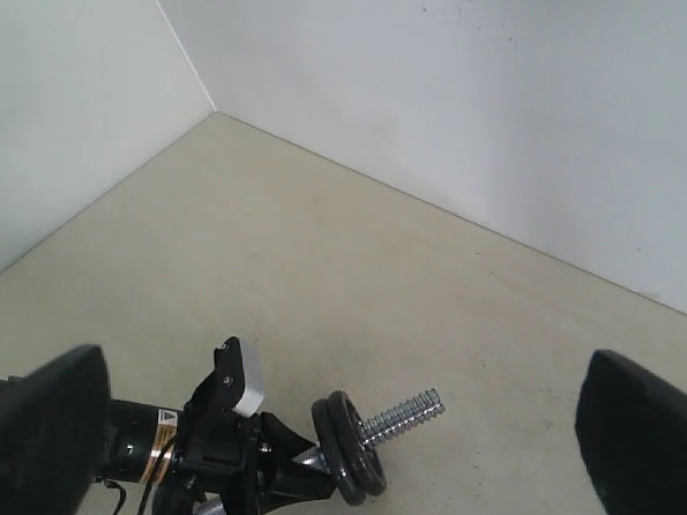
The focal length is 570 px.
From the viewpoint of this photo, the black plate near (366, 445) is 47.7 cm away.
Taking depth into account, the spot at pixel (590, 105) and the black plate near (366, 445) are 33.4 cm apart.
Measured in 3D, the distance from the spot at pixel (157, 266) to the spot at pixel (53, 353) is 18.0 cm.
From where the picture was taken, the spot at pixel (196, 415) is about 44.4 cm away.
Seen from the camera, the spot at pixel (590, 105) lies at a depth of 46.3 cm.
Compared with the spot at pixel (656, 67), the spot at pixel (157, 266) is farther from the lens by 46.4 cm.
